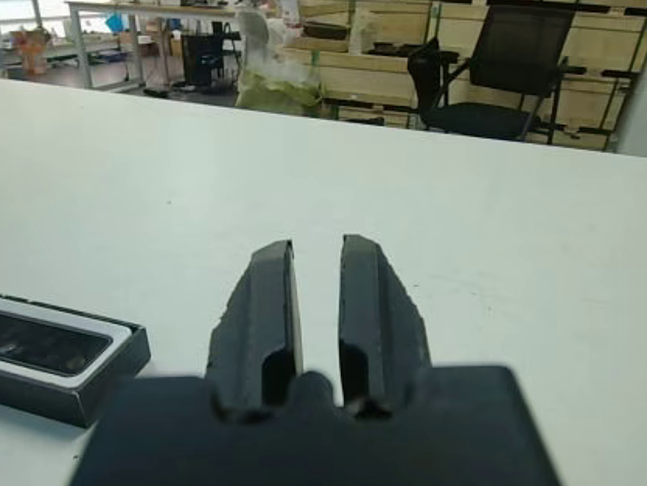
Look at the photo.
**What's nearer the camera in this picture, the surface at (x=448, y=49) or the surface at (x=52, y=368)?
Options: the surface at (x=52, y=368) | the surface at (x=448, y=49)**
the surface at (x=52, y=368)

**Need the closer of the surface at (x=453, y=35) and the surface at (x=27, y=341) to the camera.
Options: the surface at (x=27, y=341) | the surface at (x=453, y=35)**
the surface at (x=27, y=341)

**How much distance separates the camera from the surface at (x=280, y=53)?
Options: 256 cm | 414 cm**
256 cm

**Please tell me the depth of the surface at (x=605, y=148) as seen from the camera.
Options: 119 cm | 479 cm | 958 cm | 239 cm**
239 cm

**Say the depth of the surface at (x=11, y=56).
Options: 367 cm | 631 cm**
367 cm

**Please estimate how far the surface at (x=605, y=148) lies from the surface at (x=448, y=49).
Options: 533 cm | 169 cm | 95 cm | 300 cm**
95 cm

